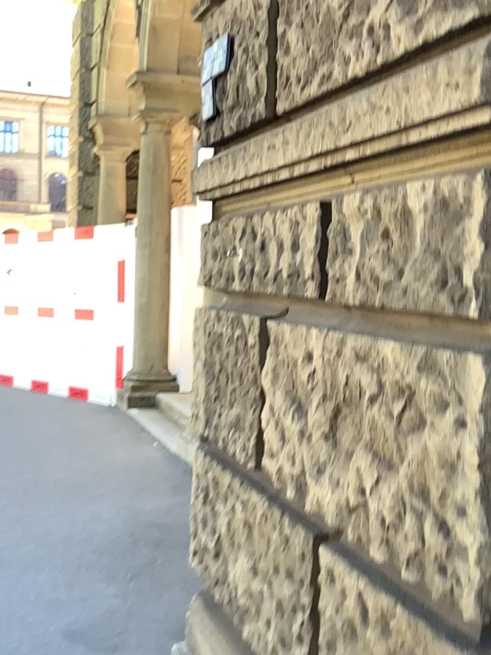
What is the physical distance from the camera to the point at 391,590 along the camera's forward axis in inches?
69.5

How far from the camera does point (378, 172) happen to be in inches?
75.3

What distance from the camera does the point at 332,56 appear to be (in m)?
2.06

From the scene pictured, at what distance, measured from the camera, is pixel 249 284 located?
2594 millimetres

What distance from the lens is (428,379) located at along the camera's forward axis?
159 centimetres

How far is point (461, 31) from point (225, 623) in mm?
2091

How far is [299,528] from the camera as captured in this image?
223 cm

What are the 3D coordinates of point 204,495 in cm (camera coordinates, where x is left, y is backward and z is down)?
(15, -316, 60)

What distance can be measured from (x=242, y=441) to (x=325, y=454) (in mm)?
646

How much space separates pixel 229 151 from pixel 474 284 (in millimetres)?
1442

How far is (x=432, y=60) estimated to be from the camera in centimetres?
161

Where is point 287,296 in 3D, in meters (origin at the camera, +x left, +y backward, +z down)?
(-0.11, -2.34, -0.08)

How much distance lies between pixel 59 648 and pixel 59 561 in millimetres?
1070

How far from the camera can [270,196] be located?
242 centimetres

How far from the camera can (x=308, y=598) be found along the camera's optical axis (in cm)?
216

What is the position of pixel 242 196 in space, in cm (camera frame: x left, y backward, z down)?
(1, -263, -39)
